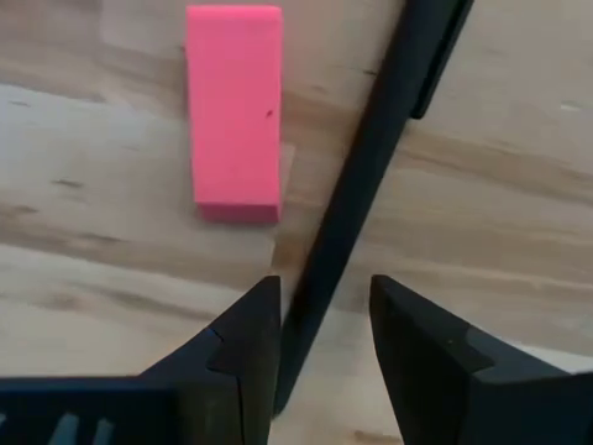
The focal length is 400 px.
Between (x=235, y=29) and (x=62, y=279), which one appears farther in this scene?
(x=62, y=279)

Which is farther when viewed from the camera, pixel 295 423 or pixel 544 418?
pixel 295 423

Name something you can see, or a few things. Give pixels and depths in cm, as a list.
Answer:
- pink eraser (235,111): 9.1 cm
- black pen (365,161): 9.9 cm

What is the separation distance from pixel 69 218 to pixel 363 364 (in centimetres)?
9.4

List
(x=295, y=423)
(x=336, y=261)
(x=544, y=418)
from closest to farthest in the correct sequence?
(x=544, y=418), (x=336, y=261), (x=295, y=423)

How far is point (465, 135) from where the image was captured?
0.098m

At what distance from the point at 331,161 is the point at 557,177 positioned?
5.8 cm

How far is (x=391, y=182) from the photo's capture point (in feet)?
0.336

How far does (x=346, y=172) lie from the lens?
0.329 feet

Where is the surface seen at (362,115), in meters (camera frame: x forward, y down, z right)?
(0.097, -0.026, 0.016)

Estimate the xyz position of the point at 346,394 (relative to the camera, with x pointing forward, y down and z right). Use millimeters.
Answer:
(127, 55, 16)

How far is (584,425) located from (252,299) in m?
0.062

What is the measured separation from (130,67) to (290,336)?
0.082 metres

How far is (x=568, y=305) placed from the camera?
11.5 cm

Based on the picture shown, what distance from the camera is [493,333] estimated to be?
118 mm

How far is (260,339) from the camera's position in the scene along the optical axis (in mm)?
73

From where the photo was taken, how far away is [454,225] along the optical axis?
0.107 m

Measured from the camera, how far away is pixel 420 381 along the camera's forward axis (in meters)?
0.075
